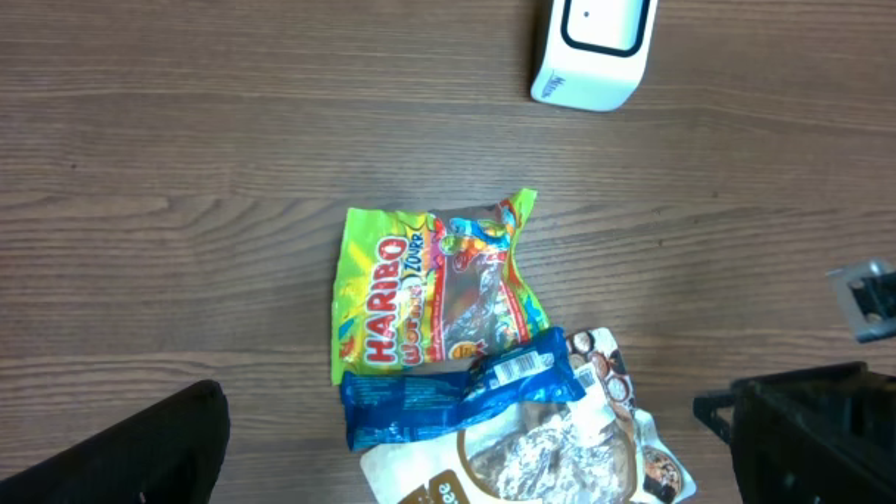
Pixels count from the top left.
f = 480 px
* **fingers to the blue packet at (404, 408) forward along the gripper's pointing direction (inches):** 7.8
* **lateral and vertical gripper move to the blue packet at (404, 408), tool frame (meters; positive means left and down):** [0.051, 0.201]
